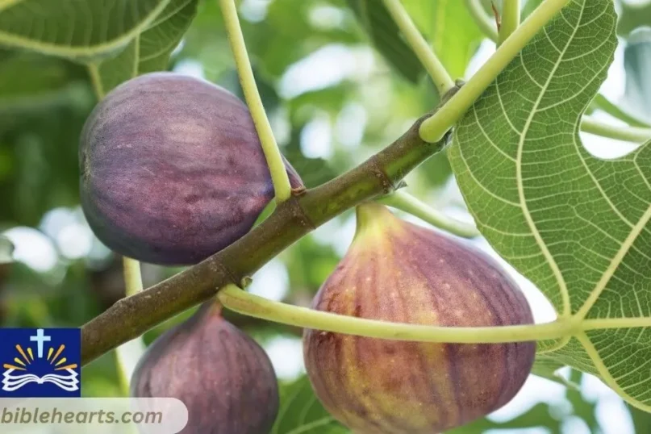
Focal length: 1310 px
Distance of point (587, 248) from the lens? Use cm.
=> 31.8
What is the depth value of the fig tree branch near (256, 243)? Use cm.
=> 33.0
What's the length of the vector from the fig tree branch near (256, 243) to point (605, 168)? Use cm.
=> 8.9
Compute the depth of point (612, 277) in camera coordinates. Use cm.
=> 31.9
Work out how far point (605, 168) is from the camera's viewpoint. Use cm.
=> 31.2
